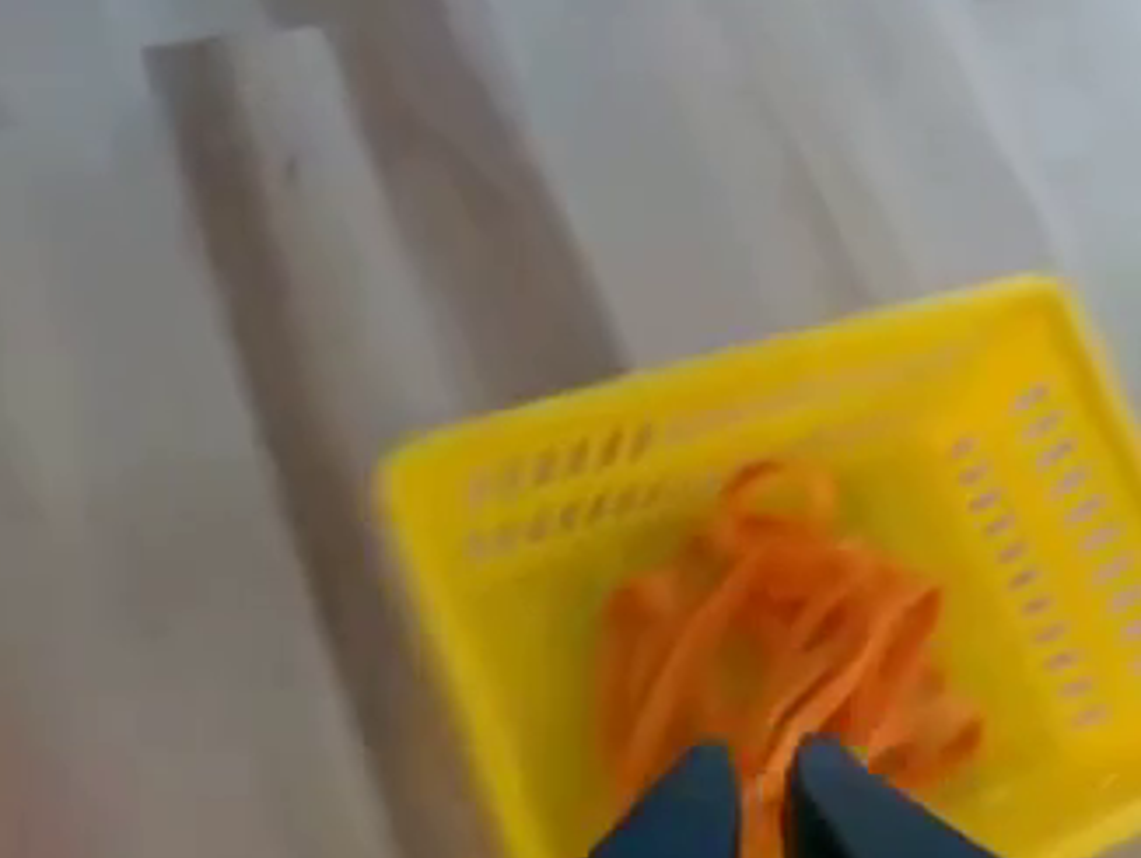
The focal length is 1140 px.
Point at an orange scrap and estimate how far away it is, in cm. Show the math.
Pixel: (771, 628)
Edge pixels: (599, 676), (939, 606)
Apparent size = √((939 − 599)² + (676 − 606)²) = 347 px
Physical size ≈ 7.4 cm
Depth = focal length × physical size ÷ apparent size = 1140 × 7.4 ÷ 347 = 24.3 cm
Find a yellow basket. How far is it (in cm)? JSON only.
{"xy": [943, 397], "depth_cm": 26.9}
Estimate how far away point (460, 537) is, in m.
0.229
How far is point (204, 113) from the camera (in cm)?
27.3
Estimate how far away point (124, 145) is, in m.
0.266
